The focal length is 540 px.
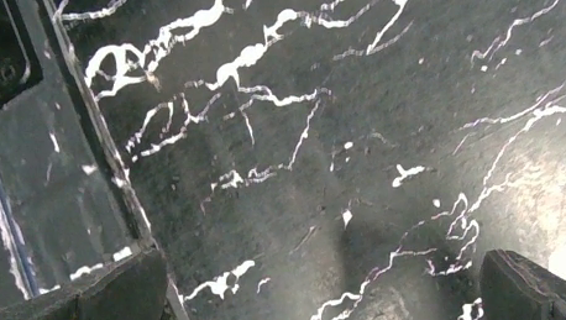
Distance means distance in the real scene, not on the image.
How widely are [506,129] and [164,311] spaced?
0.191 m

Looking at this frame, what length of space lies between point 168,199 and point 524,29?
19.4cm

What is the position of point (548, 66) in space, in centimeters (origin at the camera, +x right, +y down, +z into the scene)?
(11.9, -4.3, 23.1)

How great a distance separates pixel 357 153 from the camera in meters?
0.256

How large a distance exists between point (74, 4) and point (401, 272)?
0.235 metres

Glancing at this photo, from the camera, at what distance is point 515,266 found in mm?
118

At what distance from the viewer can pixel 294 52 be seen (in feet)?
0.901

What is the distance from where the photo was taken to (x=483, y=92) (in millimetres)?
240

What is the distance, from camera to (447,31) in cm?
24.9

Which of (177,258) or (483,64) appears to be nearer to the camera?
(483,64)

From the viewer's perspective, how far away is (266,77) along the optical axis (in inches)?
10.94

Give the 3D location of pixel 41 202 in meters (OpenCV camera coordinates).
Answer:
(-0.134, 0.024, 0.317)

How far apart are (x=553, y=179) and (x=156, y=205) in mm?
196

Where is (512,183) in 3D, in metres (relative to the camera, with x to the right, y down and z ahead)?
(0.103, 0.010, 0.229)

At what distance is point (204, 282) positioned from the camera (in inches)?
10.79

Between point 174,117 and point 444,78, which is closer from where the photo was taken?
point 444,78

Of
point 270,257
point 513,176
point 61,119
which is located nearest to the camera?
point 513,176

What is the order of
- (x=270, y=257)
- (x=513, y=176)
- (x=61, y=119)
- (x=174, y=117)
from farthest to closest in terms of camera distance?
(x=61, y=119)
(x=174, y=117)
(x=270, y=257)
(x=513, y=176)

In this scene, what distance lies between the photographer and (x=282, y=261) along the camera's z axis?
10.29 inches

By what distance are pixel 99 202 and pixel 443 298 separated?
0.189 m

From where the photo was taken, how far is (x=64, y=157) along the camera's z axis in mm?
316

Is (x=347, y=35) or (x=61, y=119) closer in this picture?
(x=347, y=35)

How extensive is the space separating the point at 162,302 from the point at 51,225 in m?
0.185
